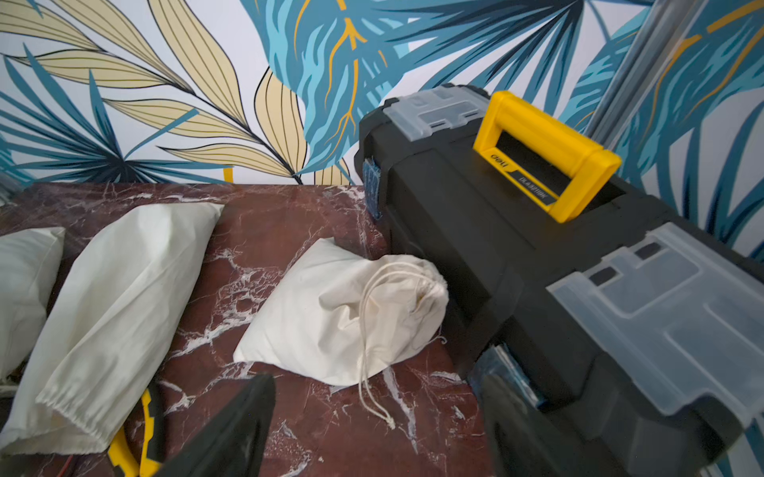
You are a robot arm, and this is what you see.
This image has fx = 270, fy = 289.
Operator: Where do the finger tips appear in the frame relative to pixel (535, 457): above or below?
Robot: Above
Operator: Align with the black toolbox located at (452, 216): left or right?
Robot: Right
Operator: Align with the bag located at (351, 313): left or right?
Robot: Left
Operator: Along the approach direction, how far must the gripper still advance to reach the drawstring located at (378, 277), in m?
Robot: 0.18 m
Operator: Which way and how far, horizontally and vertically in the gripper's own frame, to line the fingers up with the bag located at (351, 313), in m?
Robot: 0.03 m left, 0.11 m down
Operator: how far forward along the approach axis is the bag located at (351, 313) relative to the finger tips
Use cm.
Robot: 15 cm
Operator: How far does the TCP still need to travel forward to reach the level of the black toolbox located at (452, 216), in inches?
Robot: 6 in
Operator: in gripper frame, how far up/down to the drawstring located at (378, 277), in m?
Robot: 0.08 m down
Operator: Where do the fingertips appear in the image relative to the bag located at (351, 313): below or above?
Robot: Below
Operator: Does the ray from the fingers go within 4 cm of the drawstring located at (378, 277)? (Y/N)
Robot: N
